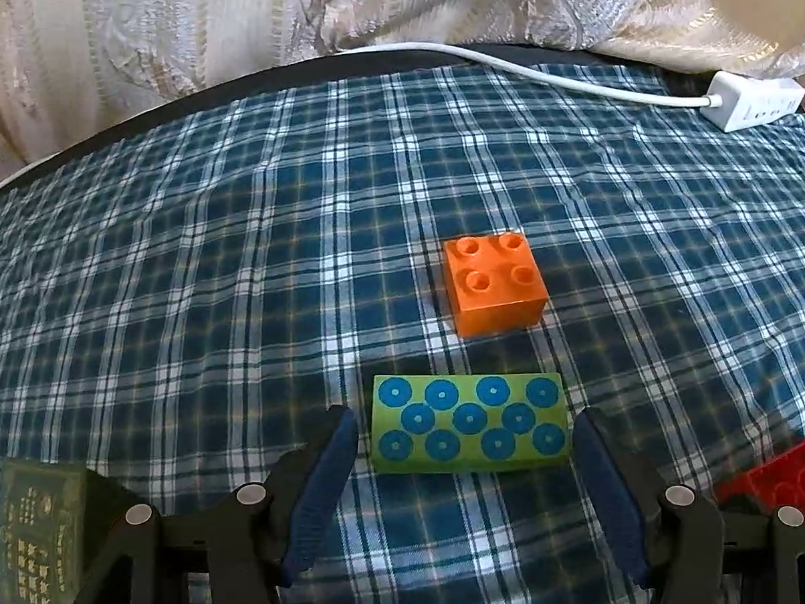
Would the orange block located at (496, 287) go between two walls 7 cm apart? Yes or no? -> Yes.
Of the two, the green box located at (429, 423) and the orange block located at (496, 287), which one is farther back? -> The orange block.
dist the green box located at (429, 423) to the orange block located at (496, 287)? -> 5.2 cm.
